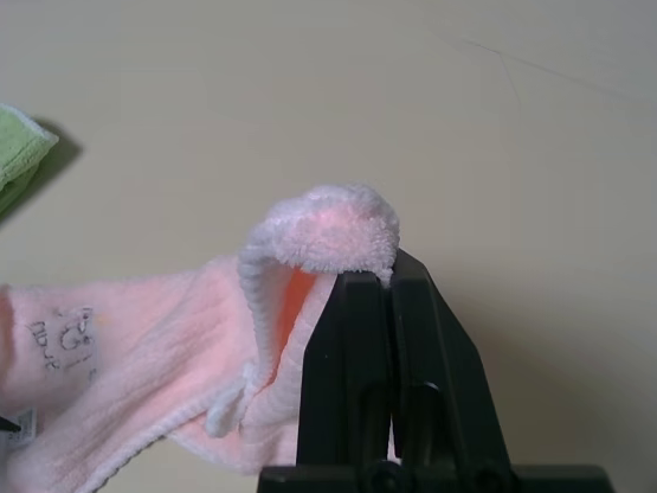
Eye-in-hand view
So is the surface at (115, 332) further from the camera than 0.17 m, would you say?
yes

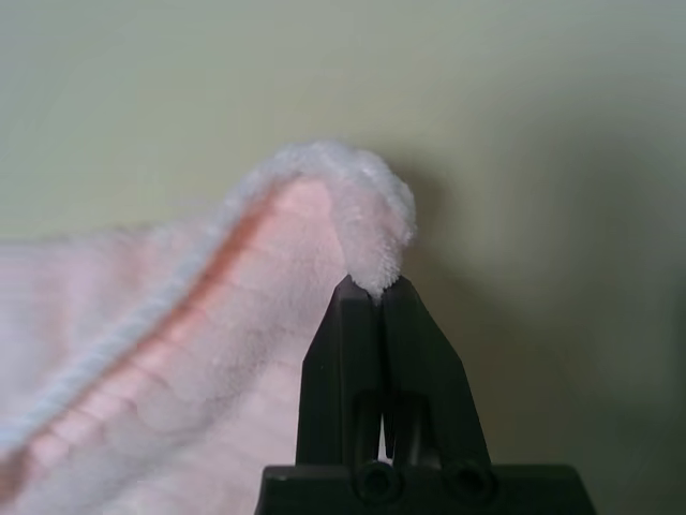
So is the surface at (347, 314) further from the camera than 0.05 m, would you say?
yes

